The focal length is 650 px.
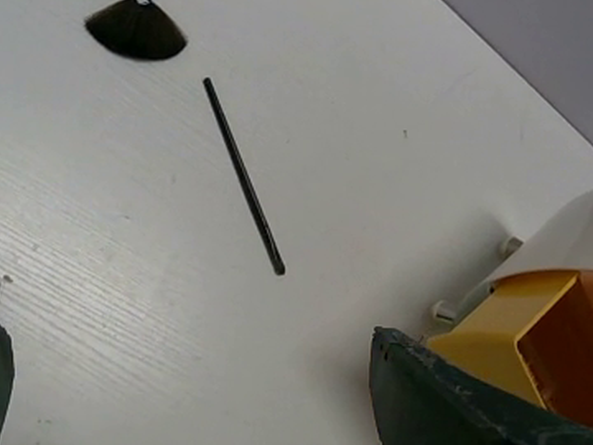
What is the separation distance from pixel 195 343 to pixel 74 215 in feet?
0.449

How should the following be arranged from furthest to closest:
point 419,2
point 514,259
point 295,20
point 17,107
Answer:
point 419,2, point 295,20, point 514,259, point 17,107

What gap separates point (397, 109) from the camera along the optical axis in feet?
2.190

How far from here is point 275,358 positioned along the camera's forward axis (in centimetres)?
54.1

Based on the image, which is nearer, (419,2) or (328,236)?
(328,236)

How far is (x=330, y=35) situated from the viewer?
0.637 meters

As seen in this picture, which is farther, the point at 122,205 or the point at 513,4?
the point at 513,4

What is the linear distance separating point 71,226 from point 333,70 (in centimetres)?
29.8

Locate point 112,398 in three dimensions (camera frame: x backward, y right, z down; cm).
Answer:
(-45.7, -13.5, 12.9)

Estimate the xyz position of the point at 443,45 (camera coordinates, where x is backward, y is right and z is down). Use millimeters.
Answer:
(-723, 153, -186)

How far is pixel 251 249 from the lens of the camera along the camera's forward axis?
0.546 meters

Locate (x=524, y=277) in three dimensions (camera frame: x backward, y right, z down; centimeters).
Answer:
(-53.0, 17.6, 4.4)

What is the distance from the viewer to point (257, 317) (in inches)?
21.16

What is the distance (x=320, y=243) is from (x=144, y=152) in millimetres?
178

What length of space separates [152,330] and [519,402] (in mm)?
413

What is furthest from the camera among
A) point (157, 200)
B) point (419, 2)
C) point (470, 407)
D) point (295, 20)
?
point (419, 2)

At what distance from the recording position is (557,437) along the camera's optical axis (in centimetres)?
8.6

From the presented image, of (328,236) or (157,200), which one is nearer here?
(157,200)

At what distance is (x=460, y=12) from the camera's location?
74.3 centimetres

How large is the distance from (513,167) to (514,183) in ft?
0.061

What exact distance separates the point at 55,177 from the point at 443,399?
1.370 ft

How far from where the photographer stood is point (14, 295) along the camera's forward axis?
431 mm

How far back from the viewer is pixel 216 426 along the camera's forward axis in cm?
49.9
